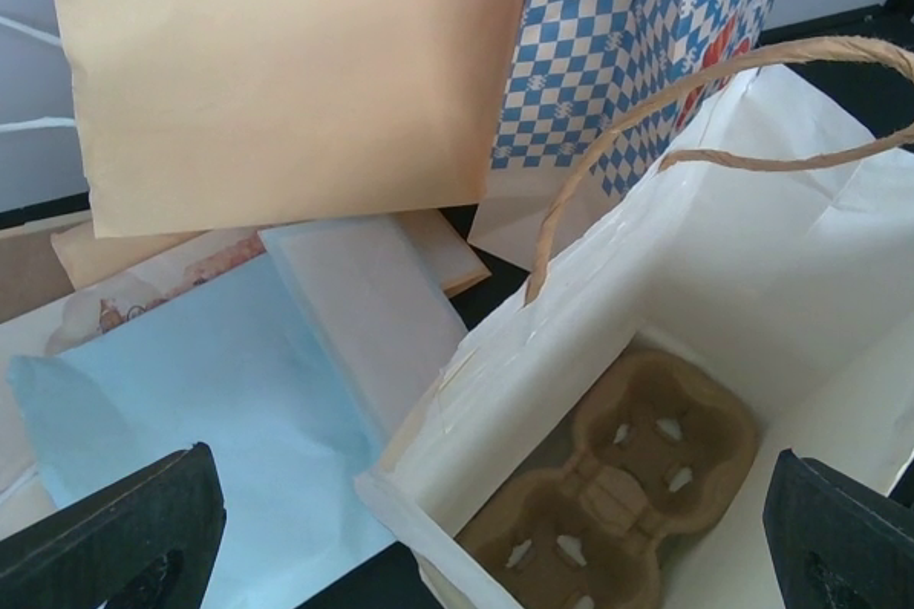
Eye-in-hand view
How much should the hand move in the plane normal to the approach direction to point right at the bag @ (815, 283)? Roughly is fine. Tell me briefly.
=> Move 15cm to the right and 5cm down.
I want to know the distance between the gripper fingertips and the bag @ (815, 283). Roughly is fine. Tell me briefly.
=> I estimate 24cm.
